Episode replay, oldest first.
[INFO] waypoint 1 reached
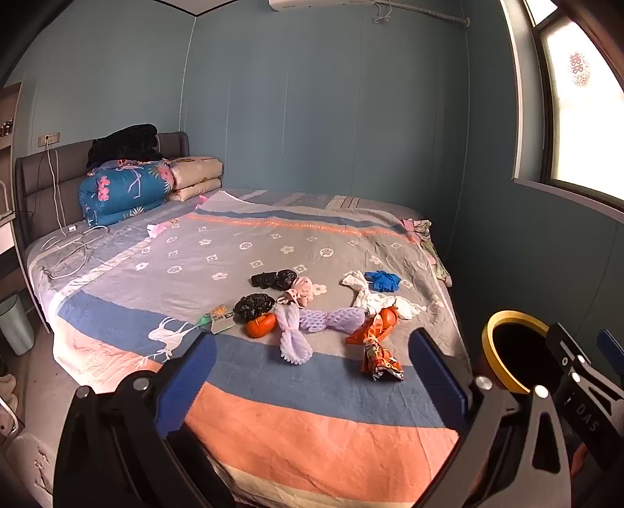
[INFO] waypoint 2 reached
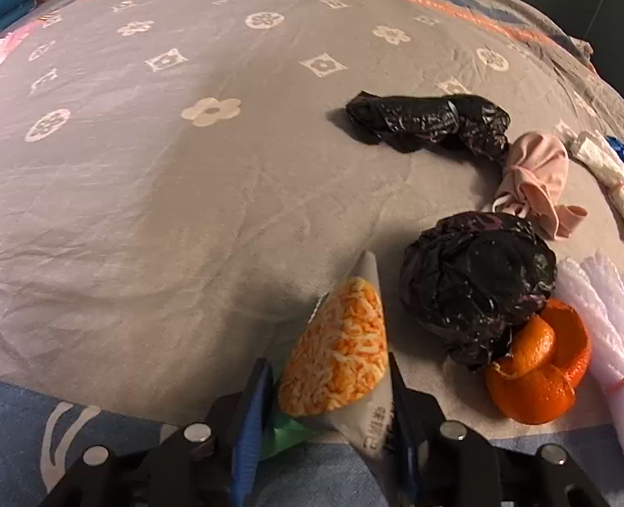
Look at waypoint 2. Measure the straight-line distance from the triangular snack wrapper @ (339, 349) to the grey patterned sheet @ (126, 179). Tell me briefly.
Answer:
Estimated: 18.0 cm.
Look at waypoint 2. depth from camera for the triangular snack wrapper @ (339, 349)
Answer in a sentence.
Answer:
It's 9.6 cm away.
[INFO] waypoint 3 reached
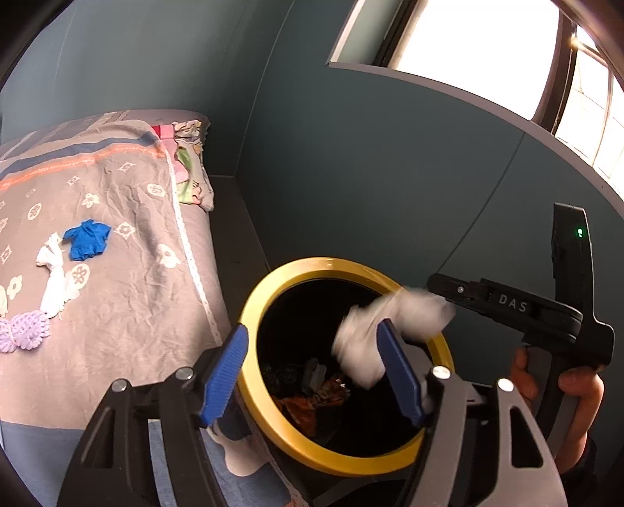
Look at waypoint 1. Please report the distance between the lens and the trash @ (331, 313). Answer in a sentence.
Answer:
The depth is 46.6 cm.
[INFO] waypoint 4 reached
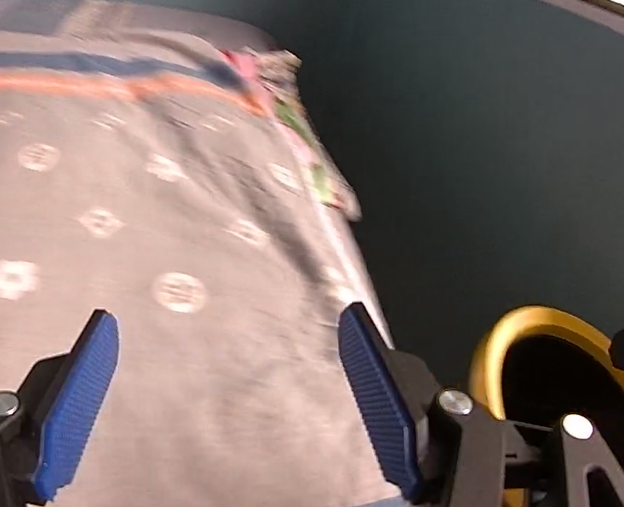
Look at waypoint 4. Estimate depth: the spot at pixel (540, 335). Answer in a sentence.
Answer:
The spot at pixel (540, 335) sits about 43.0 cm away.
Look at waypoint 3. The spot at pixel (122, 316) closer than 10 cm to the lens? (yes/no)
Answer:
No
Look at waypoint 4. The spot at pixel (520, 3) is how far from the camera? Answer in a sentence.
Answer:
It's about 72.1 cm away.
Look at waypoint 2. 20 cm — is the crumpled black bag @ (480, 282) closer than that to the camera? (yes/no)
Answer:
Yes
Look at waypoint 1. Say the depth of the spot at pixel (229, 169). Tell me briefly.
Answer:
Depth: 208.9 cm.
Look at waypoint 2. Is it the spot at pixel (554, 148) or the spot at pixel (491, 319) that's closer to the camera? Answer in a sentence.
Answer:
The closer one is the spot at pixel (491, 319).
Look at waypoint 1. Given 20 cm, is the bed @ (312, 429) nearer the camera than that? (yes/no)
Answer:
No
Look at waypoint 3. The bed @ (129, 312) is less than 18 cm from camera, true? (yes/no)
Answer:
No
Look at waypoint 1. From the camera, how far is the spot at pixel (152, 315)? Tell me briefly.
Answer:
45.2 cm, roughly.
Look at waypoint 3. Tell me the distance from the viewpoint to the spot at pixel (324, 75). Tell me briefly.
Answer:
Somewhere near 63.9 cm.
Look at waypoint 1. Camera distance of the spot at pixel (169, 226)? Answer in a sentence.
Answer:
I'd say 93.2 cm.
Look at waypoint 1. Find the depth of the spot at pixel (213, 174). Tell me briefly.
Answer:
Somewhere near 191.3 cm.
